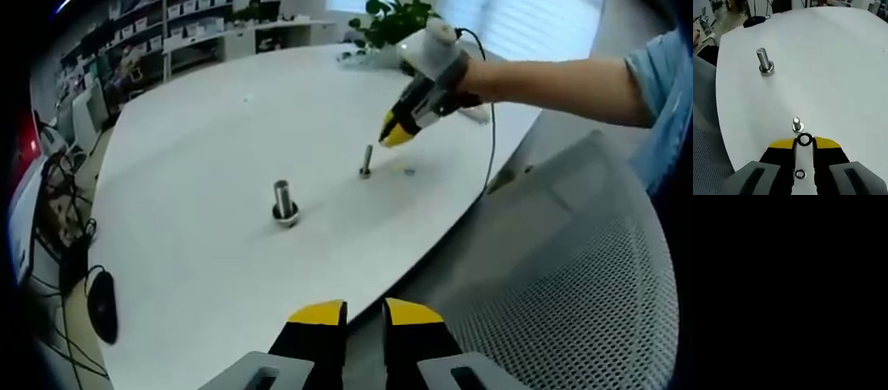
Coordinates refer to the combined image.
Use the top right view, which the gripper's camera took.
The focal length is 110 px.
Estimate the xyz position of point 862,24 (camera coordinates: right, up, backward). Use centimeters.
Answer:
(38.5, 39.7, -38.1)

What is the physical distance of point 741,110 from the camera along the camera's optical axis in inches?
8.53

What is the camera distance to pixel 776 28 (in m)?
0.361

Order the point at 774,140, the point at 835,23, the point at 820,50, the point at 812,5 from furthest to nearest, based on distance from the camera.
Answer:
the point at 812,5
the point at 835,23
the point at 820,50
the point at 774,140

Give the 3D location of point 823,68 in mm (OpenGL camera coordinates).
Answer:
(83, 72, -250)

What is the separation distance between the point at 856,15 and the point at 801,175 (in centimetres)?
87.6

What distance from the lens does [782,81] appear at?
0.242 metres

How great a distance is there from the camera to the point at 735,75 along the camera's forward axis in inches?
10.35

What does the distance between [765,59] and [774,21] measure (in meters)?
0.325

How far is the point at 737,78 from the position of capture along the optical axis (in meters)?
0.257

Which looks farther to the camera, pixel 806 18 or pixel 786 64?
pixel 806 18

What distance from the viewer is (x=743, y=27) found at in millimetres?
410

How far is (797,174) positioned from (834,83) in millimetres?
207

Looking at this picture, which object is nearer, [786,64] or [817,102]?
[817,102]

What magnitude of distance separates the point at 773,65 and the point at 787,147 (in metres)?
0.199

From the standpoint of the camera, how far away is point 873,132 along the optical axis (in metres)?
0.170

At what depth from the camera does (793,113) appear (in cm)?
20.7

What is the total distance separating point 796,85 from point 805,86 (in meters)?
0.020

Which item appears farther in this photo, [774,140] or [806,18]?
[806,18]

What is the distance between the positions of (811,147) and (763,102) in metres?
0.131

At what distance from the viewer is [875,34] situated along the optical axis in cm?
34.1

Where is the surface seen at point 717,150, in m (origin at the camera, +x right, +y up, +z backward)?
(-0.171, -0.124, -0.182)

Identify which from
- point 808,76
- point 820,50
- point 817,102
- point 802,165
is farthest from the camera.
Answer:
point 820,50
